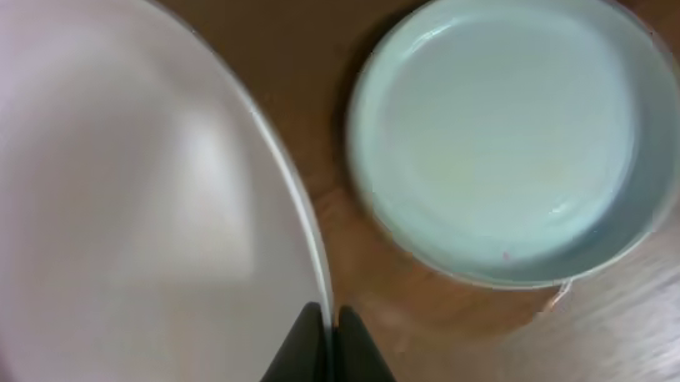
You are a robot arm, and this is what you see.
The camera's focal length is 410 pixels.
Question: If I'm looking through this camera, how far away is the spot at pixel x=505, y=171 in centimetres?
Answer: 26.3 cm

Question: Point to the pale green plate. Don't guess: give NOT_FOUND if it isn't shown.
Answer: x=520, y=127

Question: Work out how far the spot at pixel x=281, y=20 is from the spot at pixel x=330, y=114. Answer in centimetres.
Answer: 8.3 cm

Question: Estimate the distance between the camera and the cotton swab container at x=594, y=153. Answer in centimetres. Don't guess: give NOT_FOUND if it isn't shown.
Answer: NOT_FOUND

